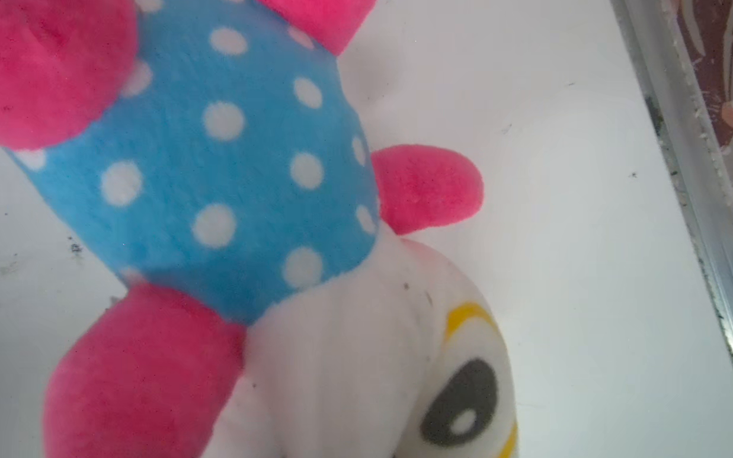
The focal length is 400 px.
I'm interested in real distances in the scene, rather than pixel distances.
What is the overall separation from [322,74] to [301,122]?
1.7cm

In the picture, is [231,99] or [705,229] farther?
[705,229]

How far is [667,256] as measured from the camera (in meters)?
0.23

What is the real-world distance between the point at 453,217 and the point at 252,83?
0.252ft

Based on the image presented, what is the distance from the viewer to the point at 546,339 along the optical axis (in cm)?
22.0

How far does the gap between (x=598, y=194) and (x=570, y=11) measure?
0.308 feet

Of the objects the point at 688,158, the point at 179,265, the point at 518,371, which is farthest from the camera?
the point at 688,158

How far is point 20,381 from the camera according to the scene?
0.621ft

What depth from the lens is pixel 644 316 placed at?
226mm

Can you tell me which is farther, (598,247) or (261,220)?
(598,247)

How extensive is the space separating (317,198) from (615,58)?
0.703 feet

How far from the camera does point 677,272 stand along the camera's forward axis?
0.23 metres

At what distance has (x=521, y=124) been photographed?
8.58 inches

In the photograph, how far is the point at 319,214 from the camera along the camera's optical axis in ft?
0.29

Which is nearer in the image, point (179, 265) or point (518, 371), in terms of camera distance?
point (179, 265)

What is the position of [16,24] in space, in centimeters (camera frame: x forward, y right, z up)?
(5.4, -5.1, 2.8)

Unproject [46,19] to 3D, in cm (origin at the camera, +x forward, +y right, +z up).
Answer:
(5.6, -4.9, 3.0)

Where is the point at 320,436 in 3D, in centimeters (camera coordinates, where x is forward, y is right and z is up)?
(7.6, -0.9, -3.7)

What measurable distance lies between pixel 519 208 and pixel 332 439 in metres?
0.17

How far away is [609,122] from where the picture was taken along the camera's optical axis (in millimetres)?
223

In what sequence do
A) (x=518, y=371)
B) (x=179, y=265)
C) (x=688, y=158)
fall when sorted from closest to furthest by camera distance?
(x=179, y=265), (x=518, y=371), (x=688, y=158)

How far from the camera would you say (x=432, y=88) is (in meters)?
0.21
